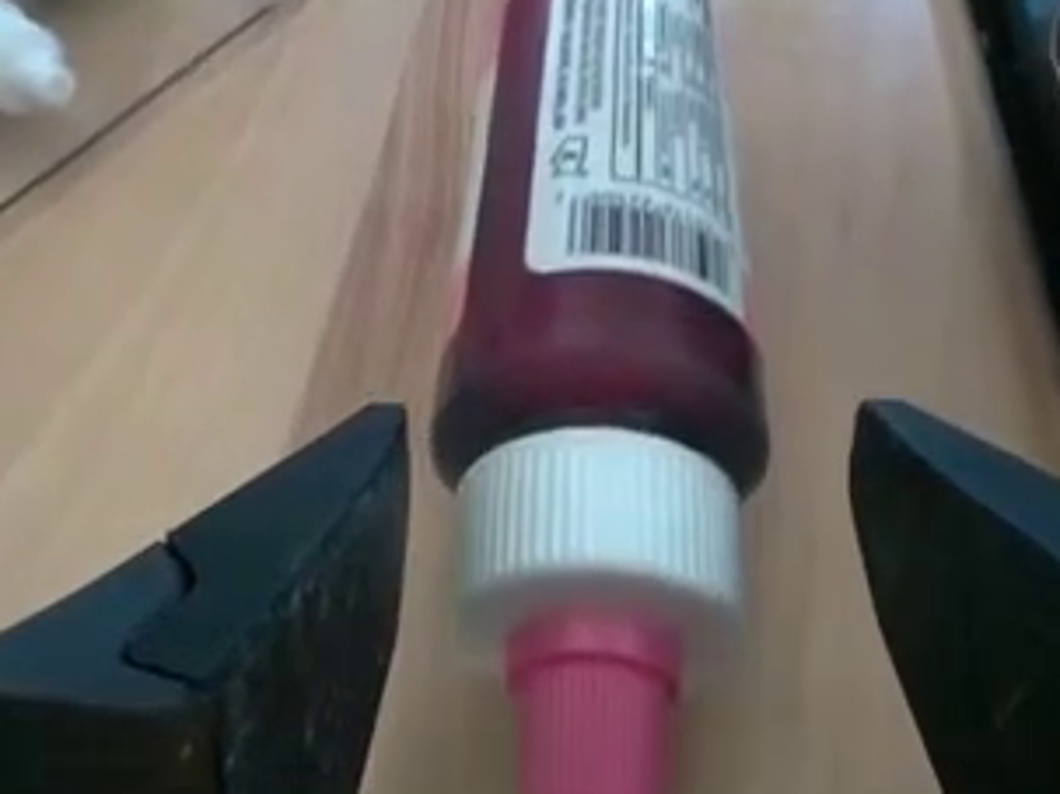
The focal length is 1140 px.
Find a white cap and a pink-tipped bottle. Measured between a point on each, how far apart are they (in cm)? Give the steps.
White cap: pixel (599, 515), depth ≈ 10.2 cm
Pink-tipped bottle: pixel (599, 428), depth ≈ 10.8 cm
Gap across the image ≈ 0.7 cm
Depth gap = 10.8 − 10.2 = 0.6 cm
Straight-line distance = √(gap across the image² + depth gap²) = √(0.7² + 0.6²) = 0.9 cm
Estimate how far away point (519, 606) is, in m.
0.101
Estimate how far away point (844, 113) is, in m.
0.190
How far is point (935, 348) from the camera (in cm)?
15.4
